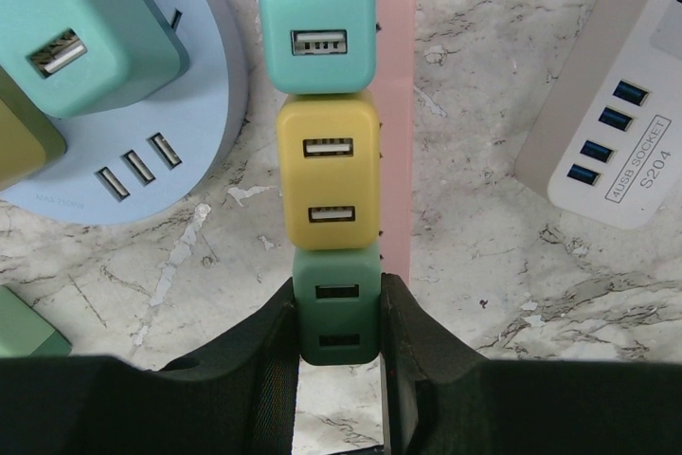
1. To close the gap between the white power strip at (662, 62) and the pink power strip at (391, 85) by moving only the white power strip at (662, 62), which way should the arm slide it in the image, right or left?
left
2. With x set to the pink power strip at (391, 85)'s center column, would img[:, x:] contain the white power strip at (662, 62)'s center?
yes
